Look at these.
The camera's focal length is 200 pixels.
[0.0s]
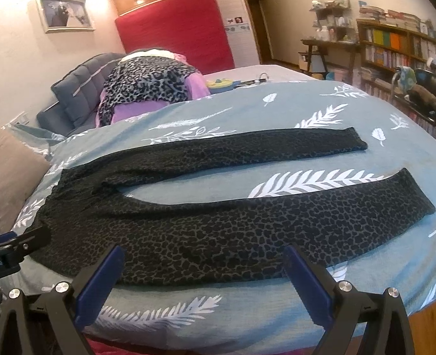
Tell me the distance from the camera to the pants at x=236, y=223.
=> 28.5 centimeters
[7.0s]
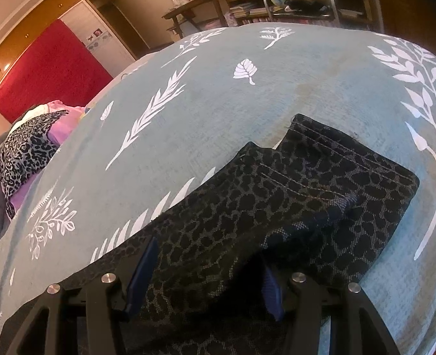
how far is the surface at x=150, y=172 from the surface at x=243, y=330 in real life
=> 19.2 centimeters
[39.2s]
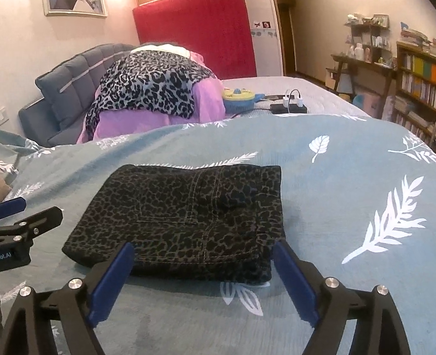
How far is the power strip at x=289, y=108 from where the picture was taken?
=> 102.4 centimeters
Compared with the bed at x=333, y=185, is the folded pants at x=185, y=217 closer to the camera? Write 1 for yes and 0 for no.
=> 1
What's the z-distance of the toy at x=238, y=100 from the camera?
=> 105.9 centimeters
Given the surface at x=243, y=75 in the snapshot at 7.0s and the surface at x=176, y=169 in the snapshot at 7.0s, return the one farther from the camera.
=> the surface at x=243, y=75 in the snapshot at 7.0s
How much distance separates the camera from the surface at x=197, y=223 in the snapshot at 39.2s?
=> 23.3 centimeters
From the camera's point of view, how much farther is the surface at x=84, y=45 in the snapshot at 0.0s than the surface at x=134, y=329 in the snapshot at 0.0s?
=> 136.0 centimeters
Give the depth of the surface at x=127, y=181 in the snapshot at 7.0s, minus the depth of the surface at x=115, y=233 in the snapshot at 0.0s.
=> -8.0 centimeters
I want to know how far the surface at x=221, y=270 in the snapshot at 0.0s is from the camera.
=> 22.7 centimeters
